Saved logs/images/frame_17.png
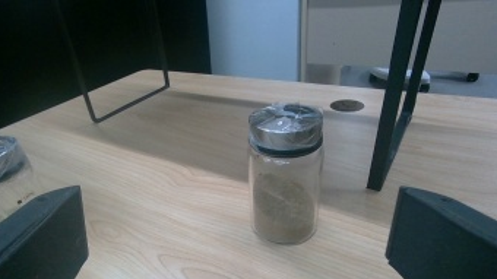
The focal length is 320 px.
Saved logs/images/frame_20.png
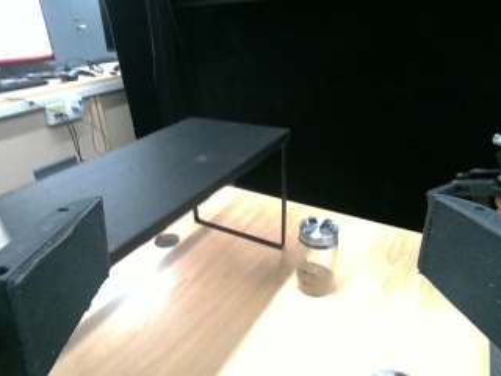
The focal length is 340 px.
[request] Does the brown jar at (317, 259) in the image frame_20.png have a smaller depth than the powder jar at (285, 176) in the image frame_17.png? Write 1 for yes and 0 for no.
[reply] 0
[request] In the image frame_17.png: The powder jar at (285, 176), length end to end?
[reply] approx. 5.2 inches
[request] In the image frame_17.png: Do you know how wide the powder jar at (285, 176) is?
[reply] approx. 2.4 inches
